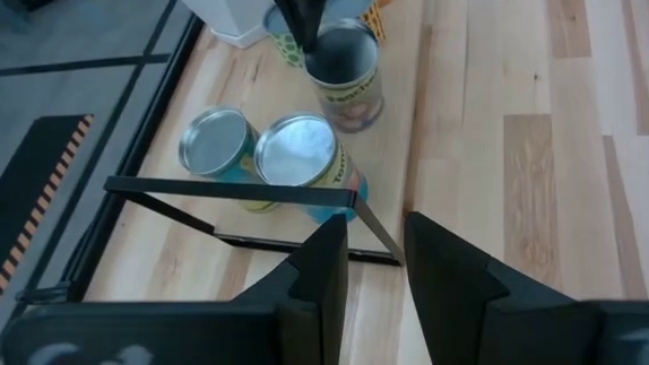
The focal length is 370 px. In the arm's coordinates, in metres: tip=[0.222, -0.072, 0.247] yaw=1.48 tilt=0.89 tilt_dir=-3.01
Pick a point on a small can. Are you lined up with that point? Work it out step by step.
Small can: pixel (303, 159)
Where the gripper would land if lowered straight down: (429, 322)
Offset right in the picture ~ -0.075 m
Offset up in the picture ~ 0.105 m
Picture right, in the arm's axes = (cos(yaw), sin(yaw)) = (cos(1.48), sin(1.48)) = (0.091, 0.996)
Picture up, in the arm's axes = (-sin(yaw), cos(yaw)) = (-0.996, 0.091)
Move = offset right * picture right + offset up * picture up = -0.075 * (0.091, 0.996) + 0.105 * (-0.996, 0.091) = (-0.111, -0.065) m
Goal = tip + move = (0.222, -0.072) + (-0.111, -0.065) = (0.111, -0.137) m
Distance to move = sqrt((-0.111)**2 + (-0.065)**2) = 0.129 m
Lined up (within 0.02 m)? 0.129 >= 0.02, so no
